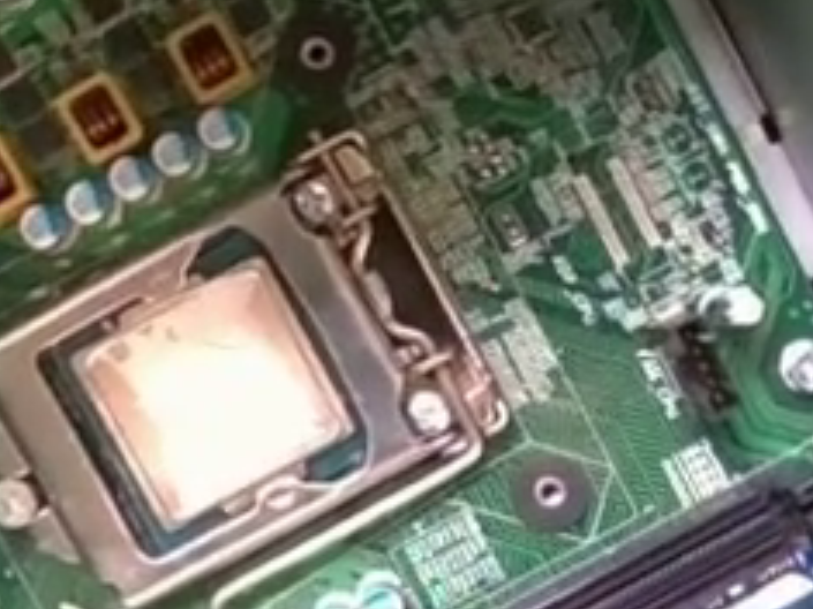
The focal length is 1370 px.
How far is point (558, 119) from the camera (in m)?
0.206
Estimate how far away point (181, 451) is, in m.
0.204
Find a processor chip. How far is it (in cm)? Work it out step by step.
Pixel: (216, 399)
Edge pixels: (118, 443), (310, 340)
Span in the image = sqrt((310 - 118)^2 + (443 - 340)^2) = 218 px
Actual span: about 3.2 cm
Distance from the camera = focal length * actual span / span in the image = 1370 * 3.2 / 218 = 20.1 cm
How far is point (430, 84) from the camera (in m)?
0.205
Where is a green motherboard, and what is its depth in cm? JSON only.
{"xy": [147, 243], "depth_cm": 20.5}
